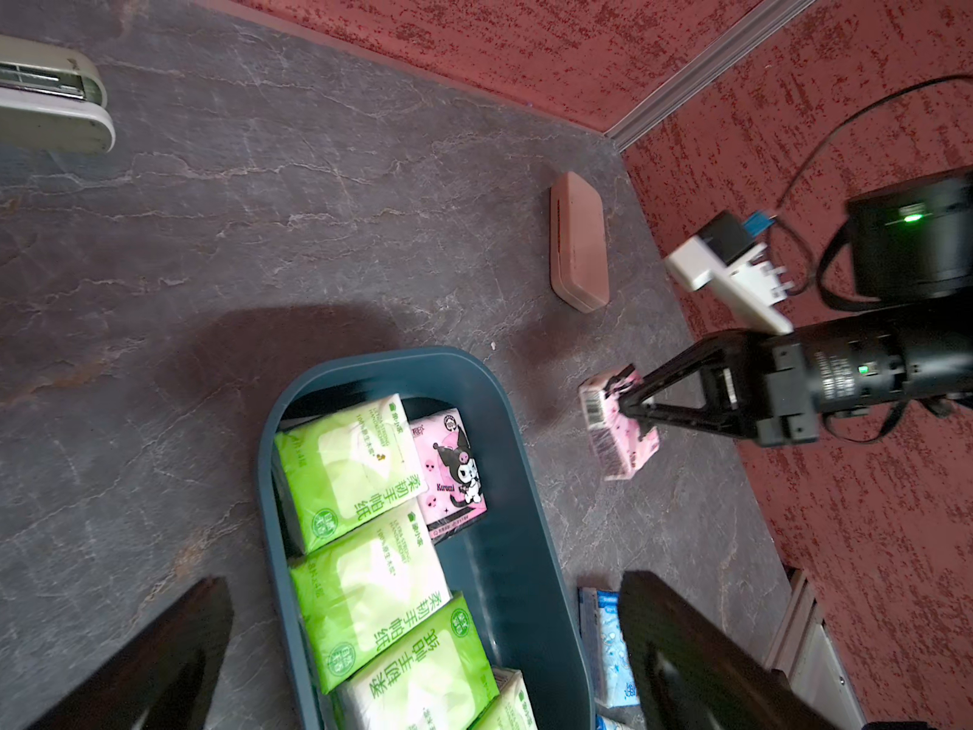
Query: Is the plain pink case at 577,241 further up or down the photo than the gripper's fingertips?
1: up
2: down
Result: 1
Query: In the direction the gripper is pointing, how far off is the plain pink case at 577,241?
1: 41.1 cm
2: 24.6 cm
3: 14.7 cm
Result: 1
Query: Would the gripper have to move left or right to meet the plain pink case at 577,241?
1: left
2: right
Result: 2
